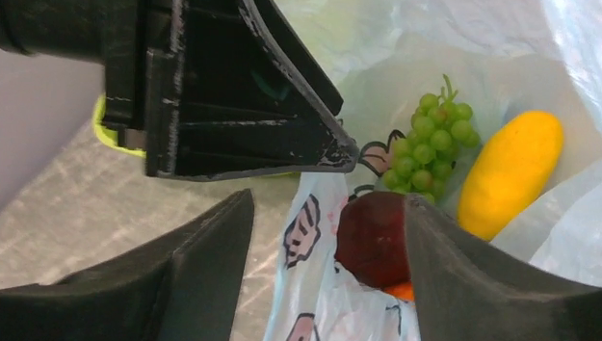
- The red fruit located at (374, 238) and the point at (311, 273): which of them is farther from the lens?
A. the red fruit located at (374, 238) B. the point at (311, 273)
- A. the red fruit located at (374, 238)
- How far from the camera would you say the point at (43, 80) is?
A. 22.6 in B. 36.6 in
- A. 22.6 in
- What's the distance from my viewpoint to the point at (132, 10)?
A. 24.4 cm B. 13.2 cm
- B. 13.2 cm
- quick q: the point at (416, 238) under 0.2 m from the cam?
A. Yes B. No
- A. Yes
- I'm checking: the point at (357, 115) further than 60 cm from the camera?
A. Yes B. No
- B. No
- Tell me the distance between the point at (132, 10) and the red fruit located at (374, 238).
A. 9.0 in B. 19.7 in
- A. 9.0 in
